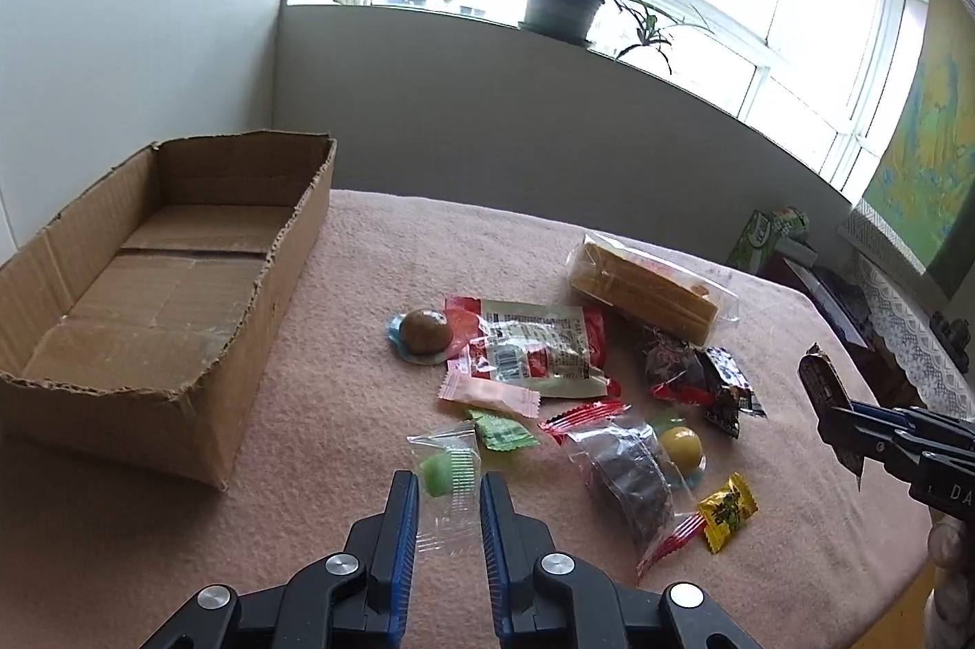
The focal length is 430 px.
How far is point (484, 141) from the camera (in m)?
0.720
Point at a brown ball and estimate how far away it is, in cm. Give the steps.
Pixel: (424, 331)
Edge pixels: (399, 332), (452, 332)
Apparent size = 452 − 399 = 53 px
Actual size ≈ 2.9 cm
Distance = focal length × actual size ÷ apparent size = 430 × 2.9 ÷ 53 = 23.5 cm
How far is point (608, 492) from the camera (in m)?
0.187
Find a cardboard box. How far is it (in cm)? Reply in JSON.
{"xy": [122, 337], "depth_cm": 18.5}
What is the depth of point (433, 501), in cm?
12.6
